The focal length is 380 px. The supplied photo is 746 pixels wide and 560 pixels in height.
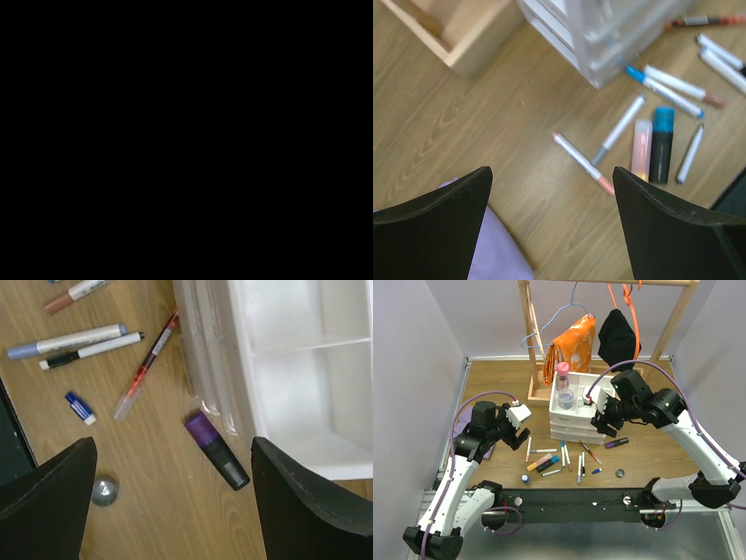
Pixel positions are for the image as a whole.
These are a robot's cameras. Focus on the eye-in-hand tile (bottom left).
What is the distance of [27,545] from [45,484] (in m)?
0.016

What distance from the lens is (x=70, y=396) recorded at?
403 mm

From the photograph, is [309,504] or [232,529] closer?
[309,504]

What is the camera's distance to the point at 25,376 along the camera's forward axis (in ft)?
1.308

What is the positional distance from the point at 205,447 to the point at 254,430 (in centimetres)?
22.2

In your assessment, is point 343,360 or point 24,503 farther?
point 343,360

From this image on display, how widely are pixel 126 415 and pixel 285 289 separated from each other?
253 mm

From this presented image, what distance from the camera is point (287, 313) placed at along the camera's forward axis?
0.706 feet

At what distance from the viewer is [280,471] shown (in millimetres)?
105

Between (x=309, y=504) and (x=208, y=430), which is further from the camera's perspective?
(x=208, y=430)

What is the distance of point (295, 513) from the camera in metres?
0.089

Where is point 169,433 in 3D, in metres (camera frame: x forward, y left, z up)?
(0.435, 0.020, -0.014)

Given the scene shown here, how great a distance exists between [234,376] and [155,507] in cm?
27.4

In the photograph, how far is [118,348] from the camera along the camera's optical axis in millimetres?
404

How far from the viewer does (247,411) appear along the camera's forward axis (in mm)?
214

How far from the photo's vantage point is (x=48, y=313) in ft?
1.267

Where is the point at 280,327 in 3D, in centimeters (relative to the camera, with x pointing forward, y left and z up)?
(21.7, -5.5, 5.4)
